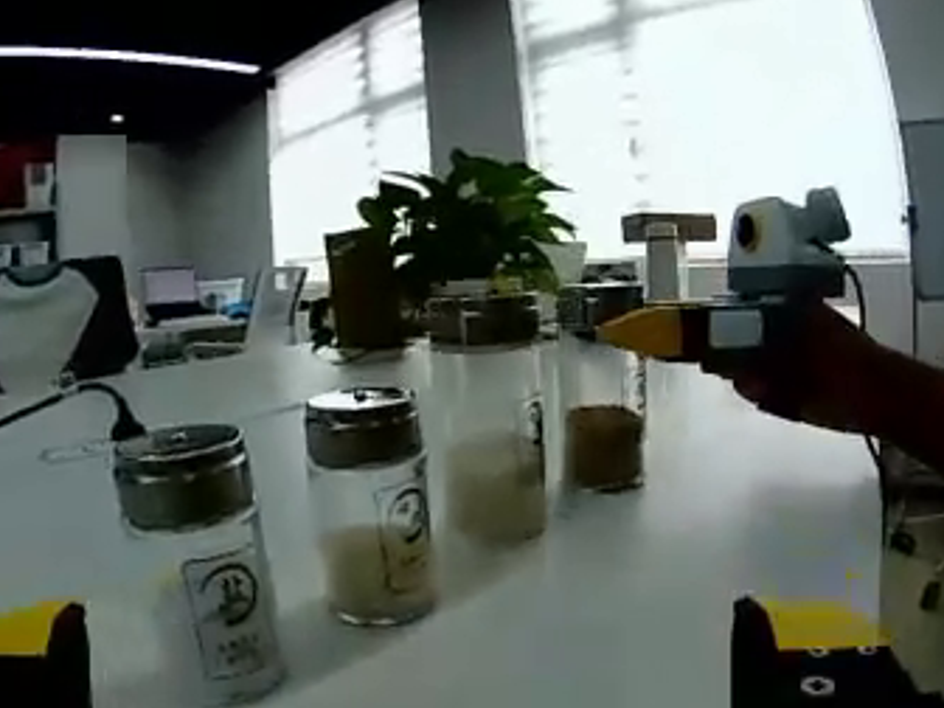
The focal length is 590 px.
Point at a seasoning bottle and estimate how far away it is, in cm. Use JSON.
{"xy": [181, 479], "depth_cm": 15.6}
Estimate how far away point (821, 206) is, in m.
0.293
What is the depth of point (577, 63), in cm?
245.6
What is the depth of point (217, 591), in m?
0.158
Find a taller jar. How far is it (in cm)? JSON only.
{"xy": [481, 338], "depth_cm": 27.1}
